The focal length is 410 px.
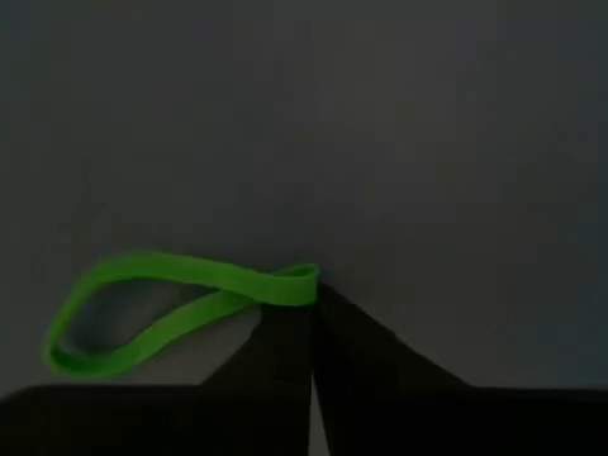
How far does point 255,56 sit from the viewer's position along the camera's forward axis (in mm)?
86

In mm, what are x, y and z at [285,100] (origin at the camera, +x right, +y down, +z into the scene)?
(-4, -28, 89)

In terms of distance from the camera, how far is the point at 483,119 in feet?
0.31

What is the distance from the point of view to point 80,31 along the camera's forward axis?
81 millimetres

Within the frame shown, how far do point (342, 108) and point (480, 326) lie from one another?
0.07 meters

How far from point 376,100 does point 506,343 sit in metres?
0.07

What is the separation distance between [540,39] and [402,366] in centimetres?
7.8

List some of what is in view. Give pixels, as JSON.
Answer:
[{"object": "green rubber band", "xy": [142, 310]}]

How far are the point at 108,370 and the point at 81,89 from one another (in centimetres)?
6.8

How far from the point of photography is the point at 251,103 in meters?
0.09

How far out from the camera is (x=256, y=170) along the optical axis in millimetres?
92

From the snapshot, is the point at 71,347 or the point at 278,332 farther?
the point at 71,347

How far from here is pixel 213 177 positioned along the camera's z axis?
0.300ft

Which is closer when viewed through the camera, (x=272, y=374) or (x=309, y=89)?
(x=272, y=374)

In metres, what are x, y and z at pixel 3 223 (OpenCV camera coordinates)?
(-0.069, -0.001, 0.088)

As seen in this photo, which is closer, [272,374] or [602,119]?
[272,374]

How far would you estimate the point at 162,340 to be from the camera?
0.10m

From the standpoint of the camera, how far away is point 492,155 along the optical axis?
0.320 ft
